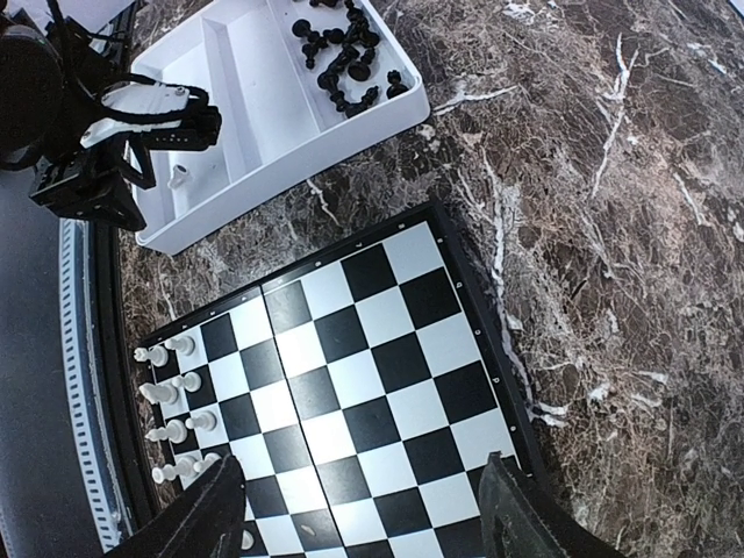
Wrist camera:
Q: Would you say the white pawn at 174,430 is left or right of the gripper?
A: I'd say left.
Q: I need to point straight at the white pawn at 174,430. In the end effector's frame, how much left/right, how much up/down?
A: Go 14.8 centimetres left and 13.9 centimetres down.
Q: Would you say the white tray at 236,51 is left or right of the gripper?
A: I'd say left.
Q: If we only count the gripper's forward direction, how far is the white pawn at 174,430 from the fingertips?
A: Approx. 13.5 centimetres.
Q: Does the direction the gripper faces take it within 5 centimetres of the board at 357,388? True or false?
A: False.
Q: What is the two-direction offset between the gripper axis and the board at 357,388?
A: Move 0.3 centimetres left and 8.4 centimetres down.
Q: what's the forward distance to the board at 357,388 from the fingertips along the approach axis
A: 13.4 centimetres more.
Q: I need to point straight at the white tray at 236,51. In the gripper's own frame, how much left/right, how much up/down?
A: It's 13.8 centimetres left and 15.1 centimetres up.
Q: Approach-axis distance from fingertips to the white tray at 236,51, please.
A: Looks like 38.0 centimetres.
